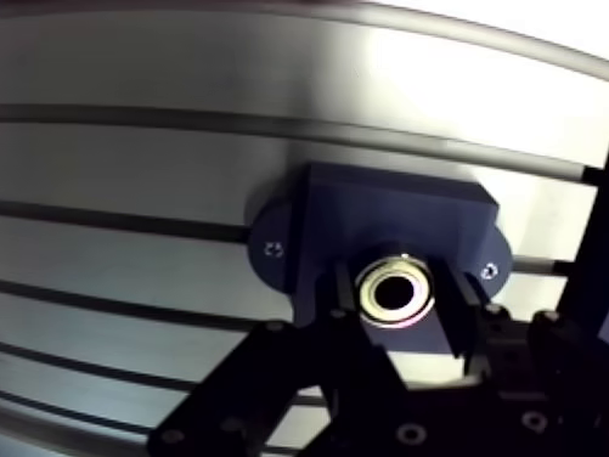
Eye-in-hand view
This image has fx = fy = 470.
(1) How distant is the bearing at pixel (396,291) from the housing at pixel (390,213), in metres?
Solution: Just about 0.03 metres.
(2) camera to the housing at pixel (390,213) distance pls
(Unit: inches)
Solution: I'd estimate 7 inches.
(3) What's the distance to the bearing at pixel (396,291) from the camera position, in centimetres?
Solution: Approximately 18 centimetres.
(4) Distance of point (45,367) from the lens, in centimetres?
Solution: Looks like 25 centimetres.
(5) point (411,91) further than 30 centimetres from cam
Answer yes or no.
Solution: No
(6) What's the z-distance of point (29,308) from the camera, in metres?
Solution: I'd say 0.23 metres.
